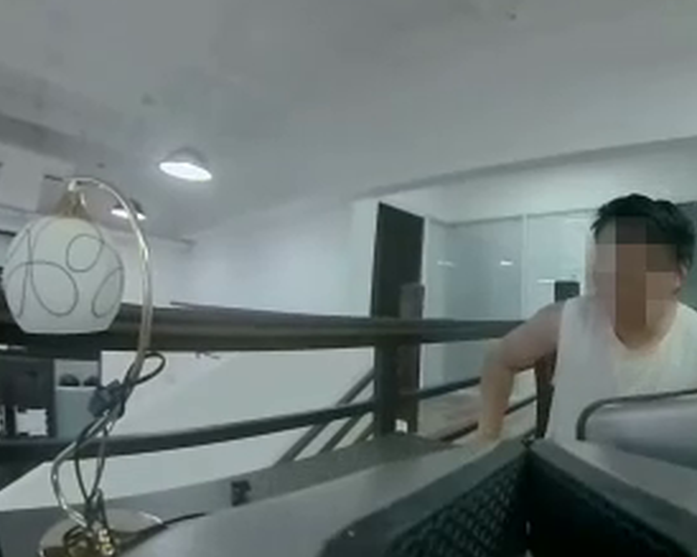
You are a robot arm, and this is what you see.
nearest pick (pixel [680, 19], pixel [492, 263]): pixel [680, 19]
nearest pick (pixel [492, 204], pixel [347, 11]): pixel [347, 11]
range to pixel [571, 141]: 2.13 meters
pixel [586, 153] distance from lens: 2.08 meters
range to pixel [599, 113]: 1.99 meters
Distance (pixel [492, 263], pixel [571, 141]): 2.61 meters
